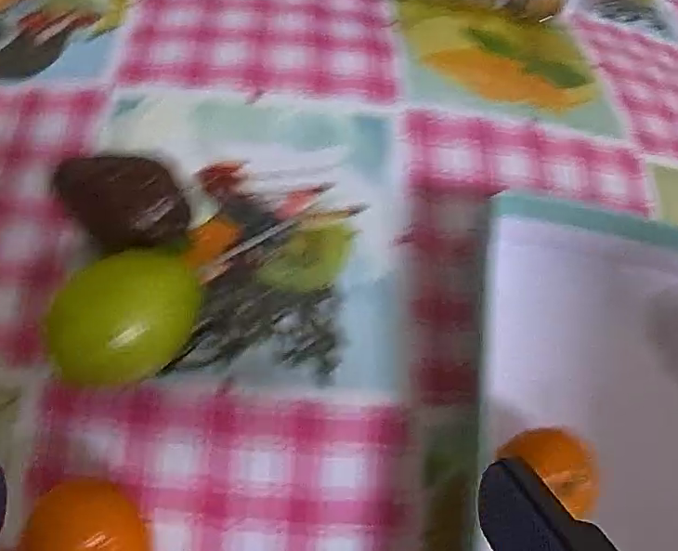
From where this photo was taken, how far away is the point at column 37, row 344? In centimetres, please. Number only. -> 17
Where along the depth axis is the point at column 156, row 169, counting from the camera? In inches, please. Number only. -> 7
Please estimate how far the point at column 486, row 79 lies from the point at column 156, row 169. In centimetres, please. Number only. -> 16
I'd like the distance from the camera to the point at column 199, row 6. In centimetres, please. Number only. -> 25
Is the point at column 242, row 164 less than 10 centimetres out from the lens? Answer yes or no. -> No.
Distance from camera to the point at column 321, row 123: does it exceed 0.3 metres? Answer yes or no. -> No.
